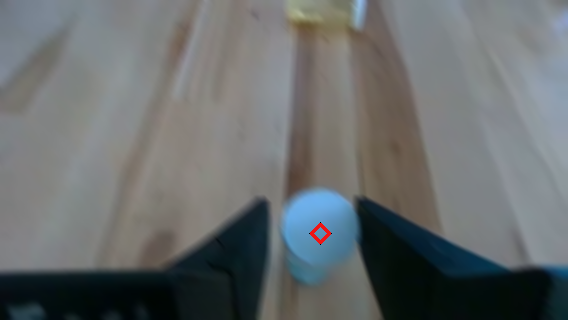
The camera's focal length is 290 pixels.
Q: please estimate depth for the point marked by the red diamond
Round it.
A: The depth is 10 cm.
